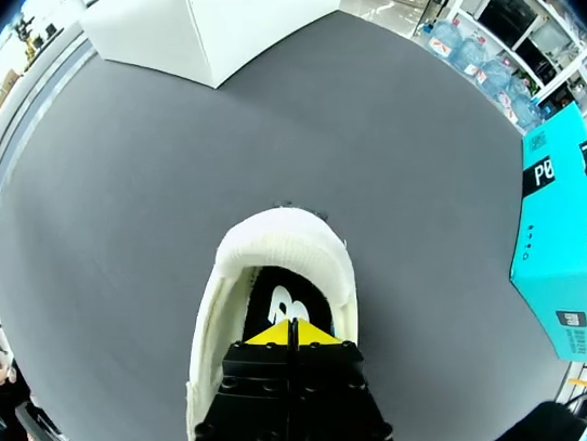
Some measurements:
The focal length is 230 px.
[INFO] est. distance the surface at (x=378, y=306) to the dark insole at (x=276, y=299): 94mm.
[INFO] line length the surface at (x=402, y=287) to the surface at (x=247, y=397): 159mm.
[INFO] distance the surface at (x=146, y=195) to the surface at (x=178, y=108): 105mm.
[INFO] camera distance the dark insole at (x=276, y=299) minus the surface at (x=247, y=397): 68mm.
